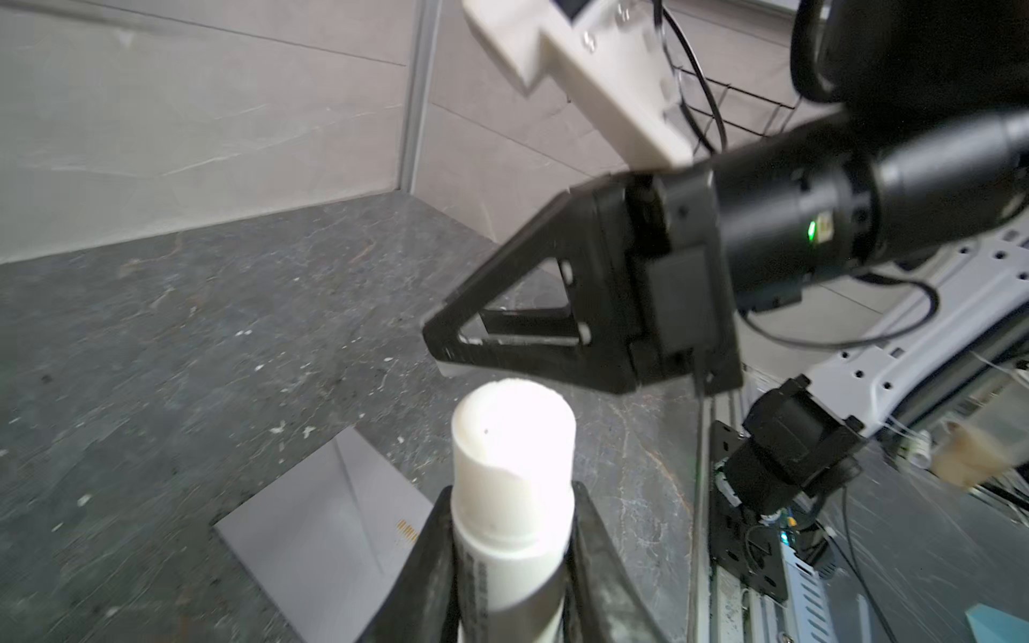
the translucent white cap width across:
2.0 cm
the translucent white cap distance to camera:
5.9 cm
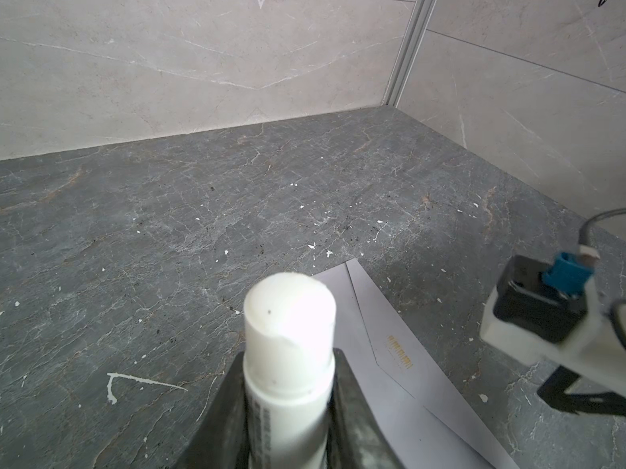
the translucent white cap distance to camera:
5.9 cm
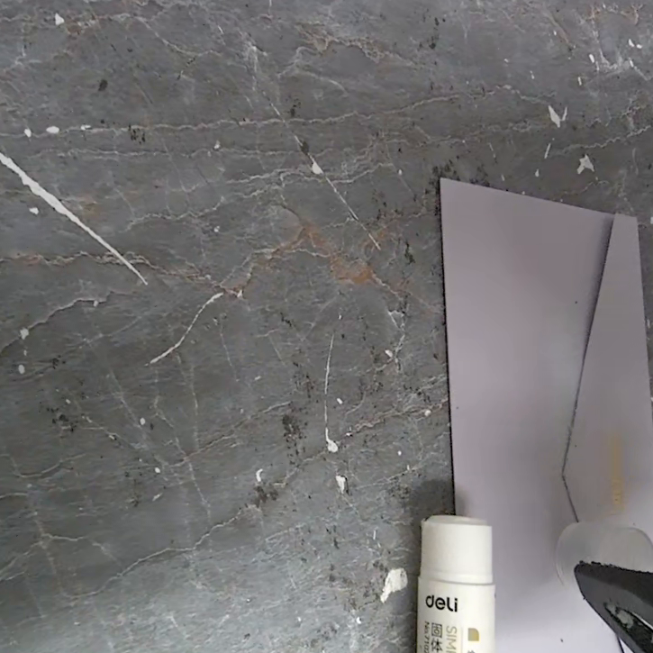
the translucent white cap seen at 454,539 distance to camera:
20.1 cm
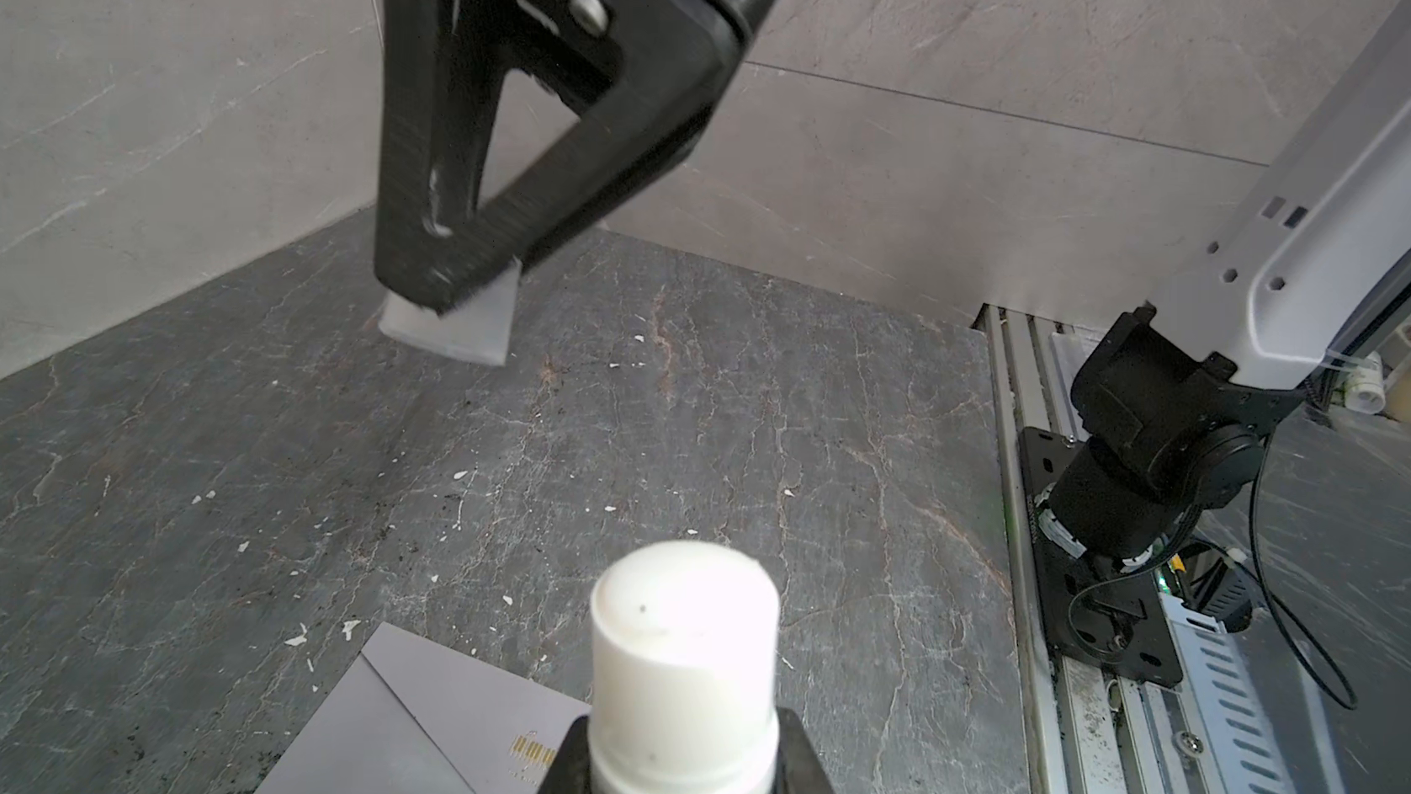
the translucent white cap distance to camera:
6.6 cm
